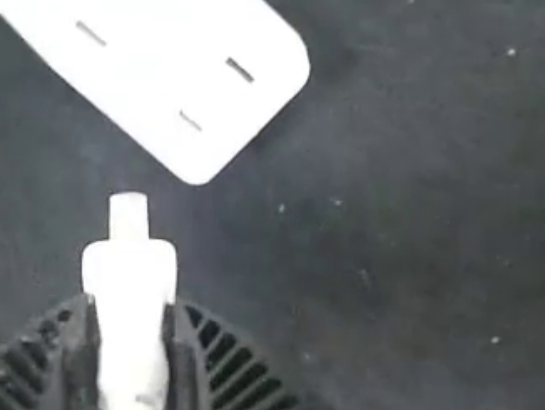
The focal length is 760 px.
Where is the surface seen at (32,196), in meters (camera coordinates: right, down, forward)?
(-0.049, -0.002, 0.151)

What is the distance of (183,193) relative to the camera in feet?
0.504

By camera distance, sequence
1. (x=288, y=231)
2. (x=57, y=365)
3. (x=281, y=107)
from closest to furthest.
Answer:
(x=57, y=365) < (x=281, y=107) < (x=288, y=231)

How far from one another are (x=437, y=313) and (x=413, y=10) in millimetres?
66

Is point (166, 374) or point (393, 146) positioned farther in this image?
point (393, 146)

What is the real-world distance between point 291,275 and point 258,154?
29 millimetres

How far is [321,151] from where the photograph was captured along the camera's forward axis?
15.2 centimetres

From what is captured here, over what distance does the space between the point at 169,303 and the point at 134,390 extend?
0.017 metres

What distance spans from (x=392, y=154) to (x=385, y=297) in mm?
33

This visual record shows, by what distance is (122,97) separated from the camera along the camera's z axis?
0.450 feet

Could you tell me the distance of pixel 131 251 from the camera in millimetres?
127

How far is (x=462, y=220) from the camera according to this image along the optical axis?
0.161 m

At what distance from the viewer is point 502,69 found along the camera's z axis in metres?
0.148

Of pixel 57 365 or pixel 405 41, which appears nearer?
pixel 57 365

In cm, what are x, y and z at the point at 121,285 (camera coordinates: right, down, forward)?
(-2.5, 1.3, 12.4)

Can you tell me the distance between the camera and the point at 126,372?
119 millimetres

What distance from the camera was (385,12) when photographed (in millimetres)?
141

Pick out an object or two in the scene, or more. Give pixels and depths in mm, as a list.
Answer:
- black counter [517,210]: 161 mm
- white outlet socket [147,19]: 132 mm
- white two-prong plug [131,271]: 126 mm
